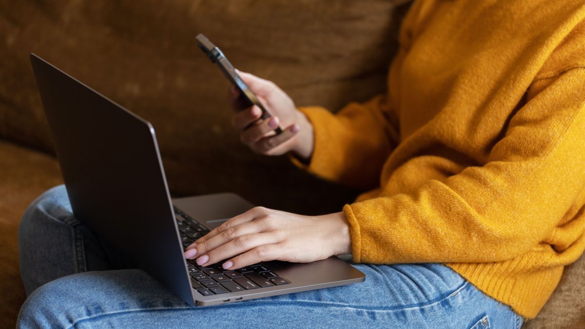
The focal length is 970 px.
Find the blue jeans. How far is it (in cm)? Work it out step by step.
Pixel: (144, 302)
Edge pixels: (21, 270), (520, 319)
Apparent size = √((520 − 21)² + (319 − 270)²) = 501 px
Physical size ≈ 49.1 cm
Depth = focal length × physical size ÷ apparent size = 970 × 49.1 ÷ 501 = 95.1 cm
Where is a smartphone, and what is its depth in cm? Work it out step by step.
Pixel: (233, 76)
Edge pixels: (198, 34), (280, 133)
Apparent size = √((280 − 198)² + (133 − 34)²) = 129 px
Physical size ≈ 14.4 cm
Depth = focal length × physical size ÷ apparent size = 970 × 14.4 ÷ 129 = 108.3 cm
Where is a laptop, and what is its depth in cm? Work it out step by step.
Pixel: (147, 203)
Edge pixels: (30, 61), (274, 295)
Apparent size = √((274 − 30)² + (295 − 61)²) = 338 px
Physical size ≈ 32.0 cm
Depth = focal length × physical size ÷ apparent size = 970 × 32.0 ÷ 338 = 91.8 cm
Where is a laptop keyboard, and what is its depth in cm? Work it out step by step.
Pixel: (215, 271)
Edge pixels: (176, 224), (287, 283)
Apparent size = √((287 − 176)² + (283 − 224)²) = 126 px
Physical size ≈ 12.1 cm
Depth = focal length × physical size ÷ apparent size = 970 × 12.1 ÷ 126 = 93.2 cm
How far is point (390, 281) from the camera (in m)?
0.980
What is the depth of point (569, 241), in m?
1.026
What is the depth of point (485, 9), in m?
1.131
